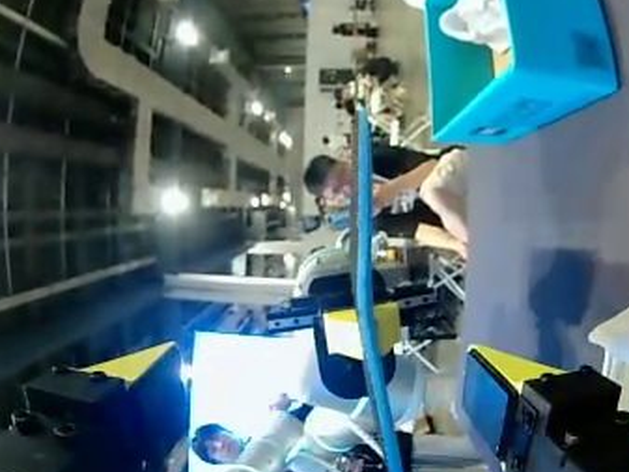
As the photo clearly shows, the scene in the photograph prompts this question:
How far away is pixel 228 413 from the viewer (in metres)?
1.83

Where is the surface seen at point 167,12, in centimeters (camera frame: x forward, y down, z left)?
(597.4, -403.4, 273.8)

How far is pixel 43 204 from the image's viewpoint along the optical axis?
441.5 cm

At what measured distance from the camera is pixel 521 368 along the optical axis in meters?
0.09

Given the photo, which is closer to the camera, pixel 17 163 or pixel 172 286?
pixel 17 163

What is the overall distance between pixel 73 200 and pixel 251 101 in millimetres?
3731

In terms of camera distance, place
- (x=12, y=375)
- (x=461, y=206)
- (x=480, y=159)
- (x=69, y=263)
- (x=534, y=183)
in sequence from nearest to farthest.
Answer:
1. (x=534, y=183)
2. (x=480, y=159)
3. (x=461, y=206)
4. (x=12, y=375)
5. (x=69, y=263)

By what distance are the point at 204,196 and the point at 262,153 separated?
1.37 m

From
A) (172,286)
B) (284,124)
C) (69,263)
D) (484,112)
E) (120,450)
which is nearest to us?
(120,450)

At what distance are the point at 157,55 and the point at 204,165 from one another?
2274mm

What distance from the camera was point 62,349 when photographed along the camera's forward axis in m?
4.63

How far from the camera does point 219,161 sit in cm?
721.4

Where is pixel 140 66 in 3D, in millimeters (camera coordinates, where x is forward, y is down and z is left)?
(5658, -2778, 2922)

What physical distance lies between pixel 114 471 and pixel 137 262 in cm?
695.7

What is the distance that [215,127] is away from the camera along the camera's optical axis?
7.11 m

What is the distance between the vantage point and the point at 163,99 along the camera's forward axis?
20.914 feet

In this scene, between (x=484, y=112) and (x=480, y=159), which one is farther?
(x=480, y=159)

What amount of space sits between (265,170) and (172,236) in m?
2.17

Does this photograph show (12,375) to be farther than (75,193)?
No

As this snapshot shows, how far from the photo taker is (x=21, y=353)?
391.6 centimetres

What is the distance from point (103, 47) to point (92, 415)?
6295 mm

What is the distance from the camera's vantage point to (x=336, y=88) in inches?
261.52

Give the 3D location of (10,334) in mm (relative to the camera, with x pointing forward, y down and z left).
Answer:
(3836, 1352, 3913)
